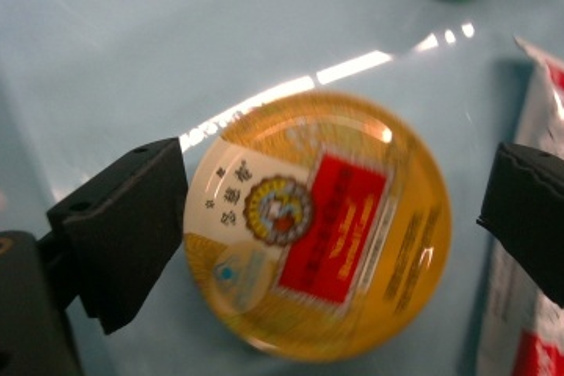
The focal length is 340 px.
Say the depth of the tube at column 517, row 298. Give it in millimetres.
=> In this image, the depth of the tube at column 517, row 298 is roughly 102 millimetres.
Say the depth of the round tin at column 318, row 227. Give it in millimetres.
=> In this image, the depth of the round tin at column 318, row 227 is roughly 81 millimetres.
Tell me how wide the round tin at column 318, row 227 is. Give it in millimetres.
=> A gripper closing on the round tin at column 318, row 227 needs an opening of about 63 millimetres.
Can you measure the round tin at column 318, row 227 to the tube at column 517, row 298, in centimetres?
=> The distance separating the round tin at column 318, row 227 and the tube at column 517, row 298 is roughly 6.8 centimetres.
